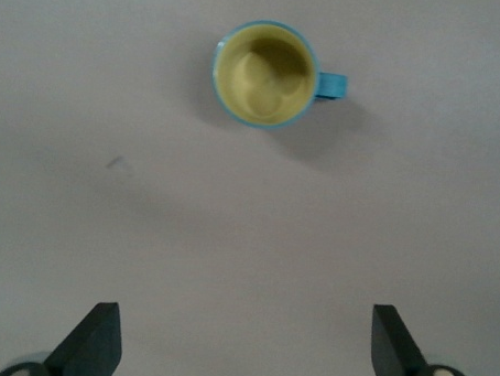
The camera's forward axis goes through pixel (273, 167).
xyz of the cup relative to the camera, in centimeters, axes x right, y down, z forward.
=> (-0.4, -7.4, 36.1)
